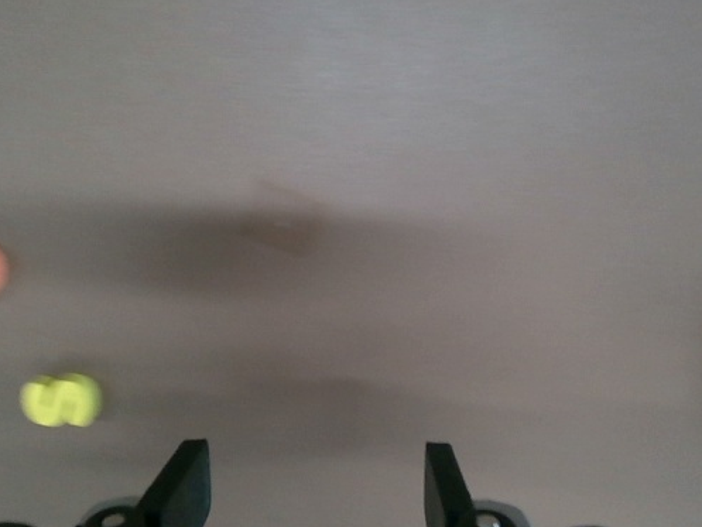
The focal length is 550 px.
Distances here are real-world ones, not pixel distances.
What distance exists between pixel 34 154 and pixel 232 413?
0.419ft

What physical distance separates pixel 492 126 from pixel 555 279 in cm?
6.8

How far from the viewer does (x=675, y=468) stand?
0.244 m

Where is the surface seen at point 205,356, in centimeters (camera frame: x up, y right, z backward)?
(-3.8, -6.0, -22.5)

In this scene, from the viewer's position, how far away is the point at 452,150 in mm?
214

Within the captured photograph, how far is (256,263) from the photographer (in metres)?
0.219

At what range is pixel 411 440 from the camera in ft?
0.773

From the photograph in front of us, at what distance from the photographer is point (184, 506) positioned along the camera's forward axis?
13.4cm

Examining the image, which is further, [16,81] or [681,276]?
[681,276]

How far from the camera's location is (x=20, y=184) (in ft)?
0.686

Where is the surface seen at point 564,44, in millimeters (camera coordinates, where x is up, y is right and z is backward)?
(84, 82, -208)

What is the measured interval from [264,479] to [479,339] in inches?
4.35

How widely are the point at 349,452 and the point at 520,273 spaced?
10.6cm

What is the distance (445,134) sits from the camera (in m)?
0.213

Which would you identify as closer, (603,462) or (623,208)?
(623,208)

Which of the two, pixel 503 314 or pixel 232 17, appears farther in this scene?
pixel 503 314

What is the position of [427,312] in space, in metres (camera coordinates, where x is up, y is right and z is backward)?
(-0.020, 0.031, -0.225)

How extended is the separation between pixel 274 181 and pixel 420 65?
0.232ft

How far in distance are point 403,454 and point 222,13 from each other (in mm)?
192

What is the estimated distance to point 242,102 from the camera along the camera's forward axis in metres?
0.207

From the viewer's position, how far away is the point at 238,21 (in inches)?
7.95
